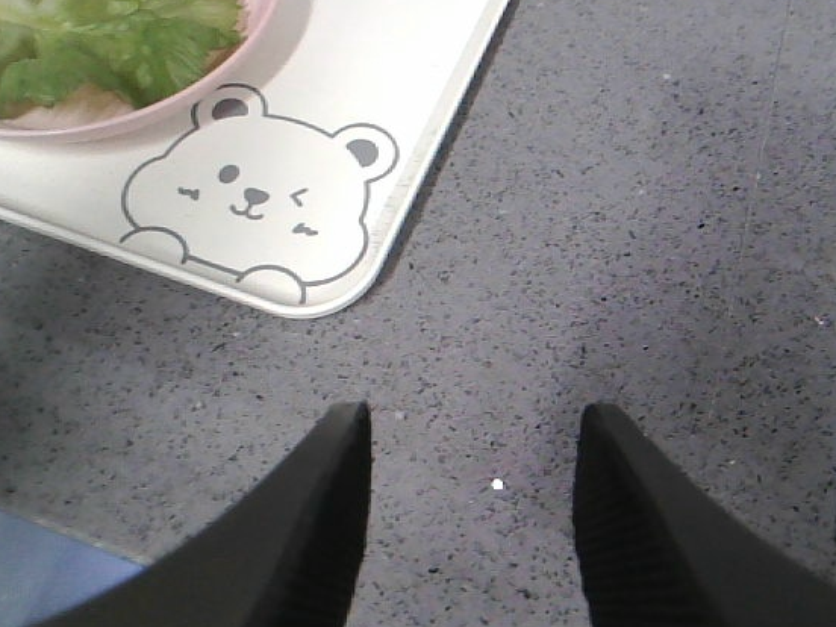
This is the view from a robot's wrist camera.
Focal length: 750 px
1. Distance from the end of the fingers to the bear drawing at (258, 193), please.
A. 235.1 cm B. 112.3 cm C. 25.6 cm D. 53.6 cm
C
